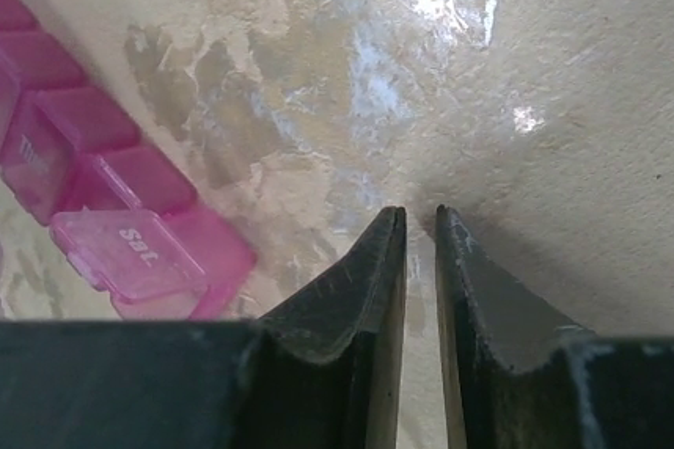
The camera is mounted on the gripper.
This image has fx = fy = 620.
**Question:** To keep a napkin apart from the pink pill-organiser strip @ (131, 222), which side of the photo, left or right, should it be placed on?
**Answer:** Right

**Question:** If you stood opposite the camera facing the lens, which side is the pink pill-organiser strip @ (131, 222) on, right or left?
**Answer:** Right

